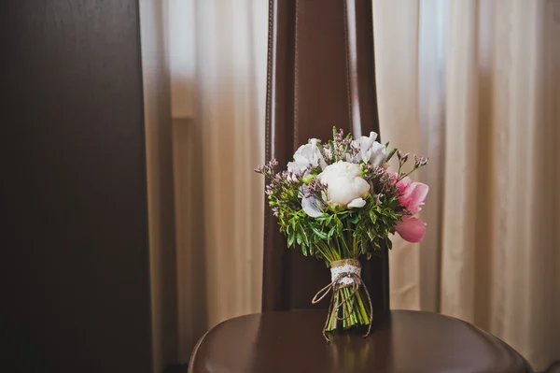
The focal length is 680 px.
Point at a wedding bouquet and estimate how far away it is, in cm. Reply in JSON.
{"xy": [345, 213], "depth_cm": 92.2}
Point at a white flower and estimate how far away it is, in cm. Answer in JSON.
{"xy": [344, 184], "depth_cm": 89.7}
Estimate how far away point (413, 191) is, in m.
0.965
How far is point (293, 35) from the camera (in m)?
1.159
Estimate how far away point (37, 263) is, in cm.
111.7
